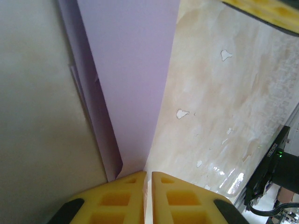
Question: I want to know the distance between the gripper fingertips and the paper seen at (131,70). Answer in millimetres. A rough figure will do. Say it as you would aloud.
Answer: Fifty-six millimetres.

